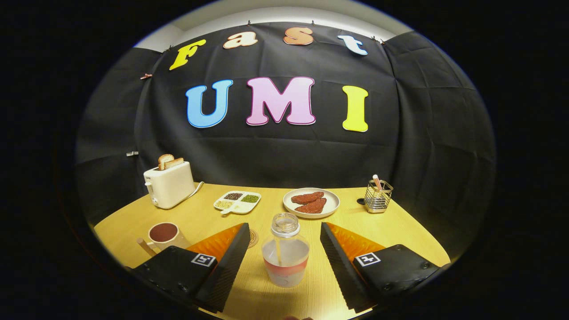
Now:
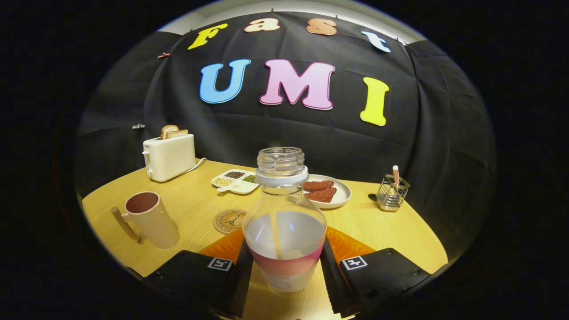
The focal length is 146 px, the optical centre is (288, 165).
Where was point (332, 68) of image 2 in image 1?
[312, 81]
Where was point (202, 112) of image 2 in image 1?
[193, 137]
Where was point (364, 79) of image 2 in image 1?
[343, 88]
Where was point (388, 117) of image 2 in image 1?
[369, 122]
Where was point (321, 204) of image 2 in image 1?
[314, 215]
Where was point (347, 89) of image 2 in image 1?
[328, 100]
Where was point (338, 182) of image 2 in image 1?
[327, 192]
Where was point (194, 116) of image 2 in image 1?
[186, 142]
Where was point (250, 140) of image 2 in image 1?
[242, 162]
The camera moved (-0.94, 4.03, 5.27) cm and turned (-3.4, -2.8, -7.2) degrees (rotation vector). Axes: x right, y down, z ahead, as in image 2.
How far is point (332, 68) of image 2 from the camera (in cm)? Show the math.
In image 1: (312, 81)
Lens distortion: too large to triangulate
Depth by eye ≈ 54.3 cm
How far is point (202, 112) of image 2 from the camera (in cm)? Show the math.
In image 1: (193, 137)
Lens distortion: too large to triangulate
Depth by eye ≈ 64.6 cm
